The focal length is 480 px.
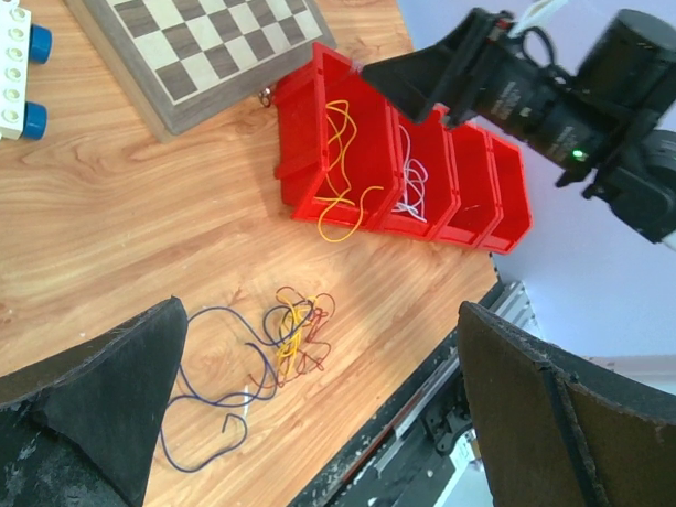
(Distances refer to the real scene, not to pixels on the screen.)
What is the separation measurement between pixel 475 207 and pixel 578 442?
687 millimetres

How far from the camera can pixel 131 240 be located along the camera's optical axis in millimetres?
395

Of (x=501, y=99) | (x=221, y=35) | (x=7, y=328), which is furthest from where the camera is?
(x=221, y=35)

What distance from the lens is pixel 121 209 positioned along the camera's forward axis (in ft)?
1.292

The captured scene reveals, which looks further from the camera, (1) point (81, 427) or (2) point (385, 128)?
(2) point (385, 128)

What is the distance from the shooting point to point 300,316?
511 millimetres

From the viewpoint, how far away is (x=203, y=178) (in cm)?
45.7

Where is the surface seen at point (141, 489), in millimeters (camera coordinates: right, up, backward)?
(-48, -58, -114)

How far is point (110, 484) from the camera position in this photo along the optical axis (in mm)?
96

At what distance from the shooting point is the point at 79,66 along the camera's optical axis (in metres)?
0.390

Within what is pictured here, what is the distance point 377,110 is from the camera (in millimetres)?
575

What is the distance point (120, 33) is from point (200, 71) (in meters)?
0.075

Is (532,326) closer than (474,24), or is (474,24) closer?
(474,24)

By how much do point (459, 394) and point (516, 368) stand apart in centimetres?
61.5

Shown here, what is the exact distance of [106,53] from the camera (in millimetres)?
398

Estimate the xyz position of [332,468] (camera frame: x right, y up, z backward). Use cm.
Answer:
(-0.6, -23.0, -50.7)

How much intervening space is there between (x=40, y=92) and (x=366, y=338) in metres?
0.415

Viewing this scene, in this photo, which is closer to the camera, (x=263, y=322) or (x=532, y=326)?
(x=263, y=322)

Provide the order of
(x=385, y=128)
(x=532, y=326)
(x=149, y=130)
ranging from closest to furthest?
(x=149, y=130) → (x=385, y=128) → (x=532, y=326)

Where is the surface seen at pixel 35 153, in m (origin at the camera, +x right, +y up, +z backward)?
(-0.230, 0.076, -0.354)

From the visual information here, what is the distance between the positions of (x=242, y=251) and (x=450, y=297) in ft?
1.243

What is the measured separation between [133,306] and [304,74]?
290 millimetres

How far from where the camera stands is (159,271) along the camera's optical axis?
0.408m
